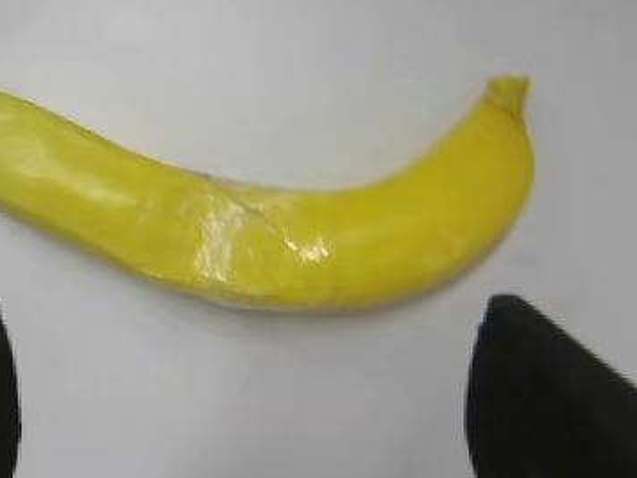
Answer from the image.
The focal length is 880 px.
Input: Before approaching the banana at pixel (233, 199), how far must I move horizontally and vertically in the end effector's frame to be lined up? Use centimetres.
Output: Go 0.1 cm to the left and 2.6 cm down.
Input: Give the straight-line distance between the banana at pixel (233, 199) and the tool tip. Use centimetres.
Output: It's 11.7 cm.
